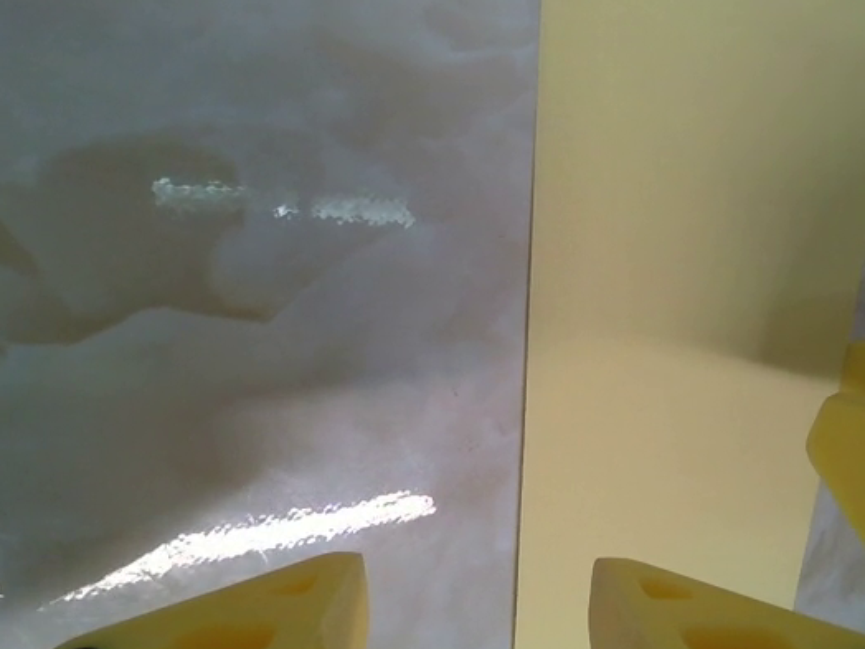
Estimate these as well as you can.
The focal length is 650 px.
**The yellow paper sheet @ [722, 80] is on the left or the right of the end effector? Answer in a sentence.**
Aligning the TCP with the yellow paper sheet @ [722, 80] requires a shift to the right.

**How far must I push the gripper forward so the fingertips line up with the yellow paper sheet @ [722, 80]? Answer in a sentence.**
To be level with the yellow paper sheet @ [722, 80], the gripper must still advance 0.086m.

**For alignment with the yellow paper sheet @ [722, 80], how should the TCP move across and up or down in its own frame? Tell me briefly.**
It's 0.054m right and 0.063m up.

